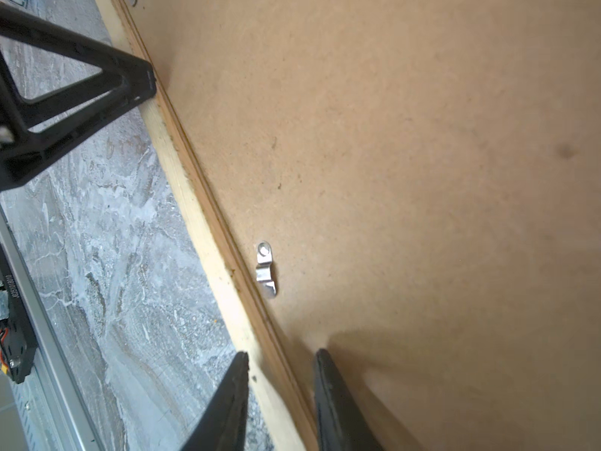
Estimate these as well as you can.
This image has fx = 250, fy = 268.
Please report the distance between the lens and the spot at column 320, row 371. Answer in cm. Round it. about 8 centimeters
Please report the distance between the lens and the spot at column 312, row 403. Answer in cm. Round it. about 10 centimeters
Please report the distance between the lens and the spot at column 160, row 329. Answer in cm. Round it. about 16 centimeters
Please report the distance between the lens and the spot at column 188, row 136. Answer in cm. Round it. about 13 centimeters
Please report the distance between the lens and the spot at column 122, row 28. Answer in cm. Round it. about 15 centimeters
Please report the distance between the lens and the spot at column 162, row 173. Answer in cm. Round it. about 16 centimeters
